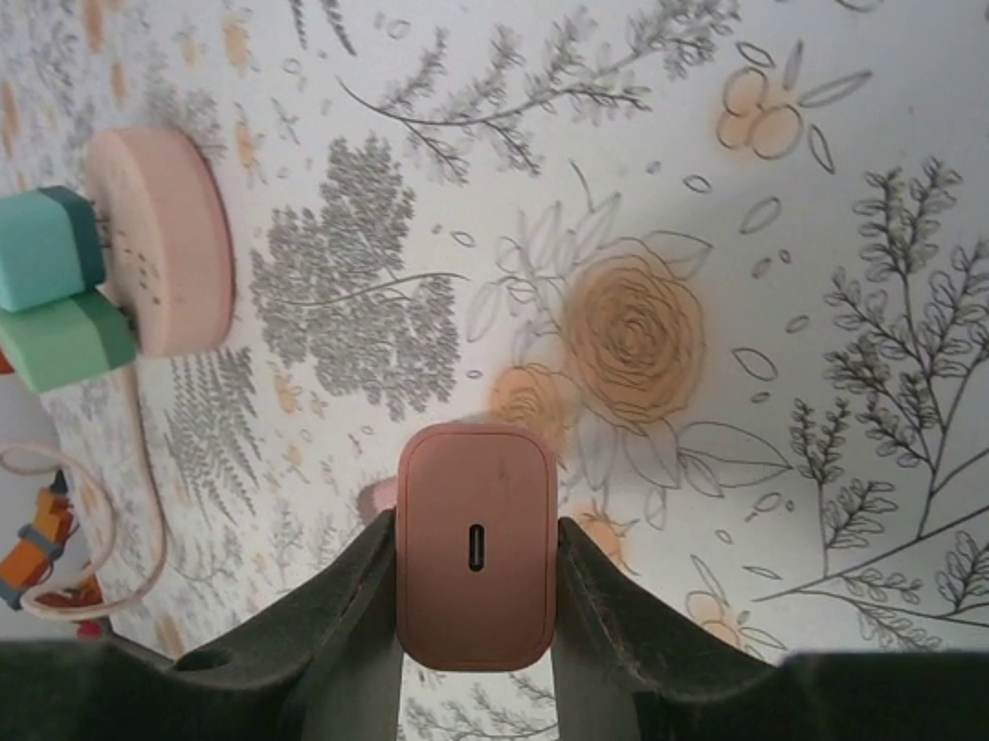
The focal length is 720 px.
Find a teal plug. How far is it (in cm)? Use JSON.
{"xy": [26, 248], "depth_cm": 29.2}
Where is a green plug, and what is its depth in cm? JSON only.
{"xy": [59, 343], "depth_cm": 30.3}
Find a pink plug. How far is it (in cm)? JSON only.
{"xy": [476, 543], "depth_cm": 12.2}
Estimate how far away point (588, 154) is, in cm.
15.9
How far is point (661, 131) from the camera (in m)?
0.14
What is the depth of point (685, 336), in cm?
15.2
